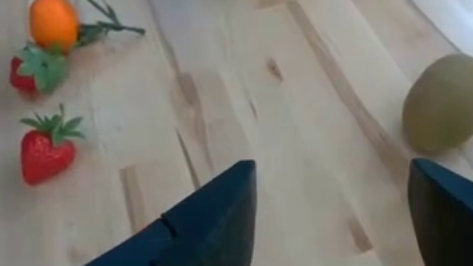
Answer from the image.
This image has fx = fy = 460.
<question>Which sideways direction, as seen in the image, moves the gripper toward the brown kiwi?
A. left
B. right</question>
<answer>B</answer>
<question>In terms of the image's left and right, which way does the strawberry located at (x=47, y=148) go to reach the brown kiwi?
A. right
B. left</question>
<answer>A</answer>
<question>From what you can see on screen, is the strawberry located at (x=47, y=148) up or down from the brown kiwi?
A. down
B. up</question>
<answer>A</answer>
